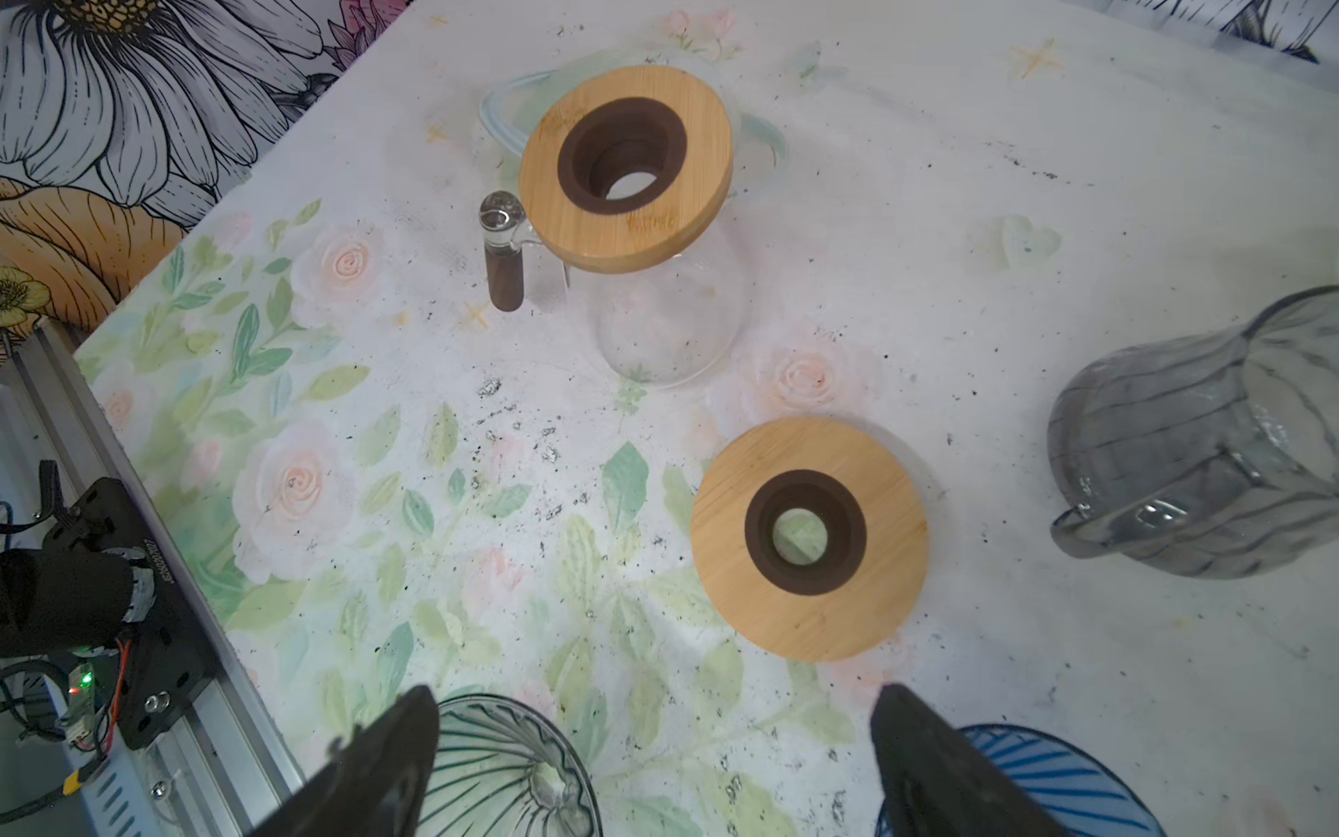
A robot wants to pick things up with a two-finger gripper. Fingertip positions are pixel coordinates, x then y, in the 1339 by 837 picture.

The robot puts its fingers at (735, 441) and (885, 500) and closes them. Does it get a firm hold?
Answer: No

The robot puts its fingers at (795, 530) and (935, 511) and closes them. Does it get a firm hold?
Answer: Yes

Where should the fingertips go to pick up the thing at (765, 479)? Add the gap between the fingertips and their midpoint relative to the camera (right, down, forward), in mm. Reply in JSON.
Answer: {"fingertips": [[801, 535], [904, 644]], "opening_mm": 71, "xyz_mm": [105, 73, 254]}

